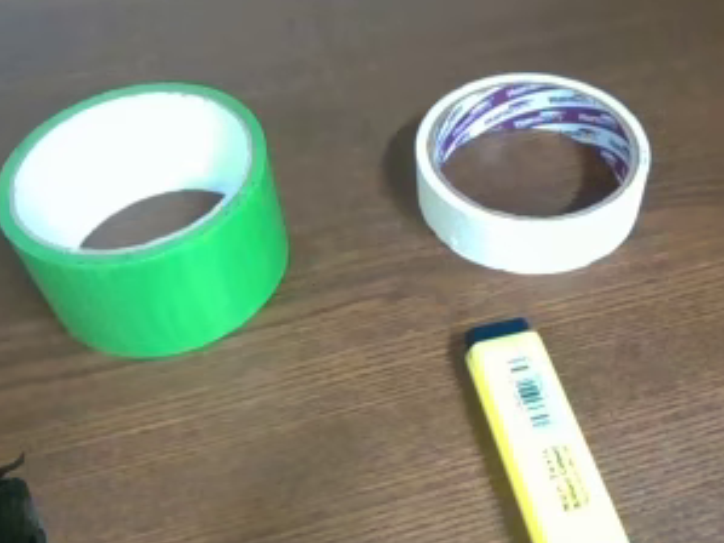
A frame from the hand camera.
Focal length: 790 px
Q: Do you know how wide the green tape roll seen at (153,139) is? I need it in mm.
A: 80mm
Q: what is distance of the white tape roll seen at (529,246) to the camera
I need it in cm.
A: 28.2cm
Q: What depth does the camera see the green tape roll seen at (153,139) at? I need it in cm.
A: 30.0cm
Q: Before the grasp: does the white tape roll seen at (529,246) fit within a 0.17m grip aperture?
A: yes
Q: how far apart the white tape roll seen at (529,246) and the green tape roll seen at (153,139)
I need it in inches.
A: 5.8in
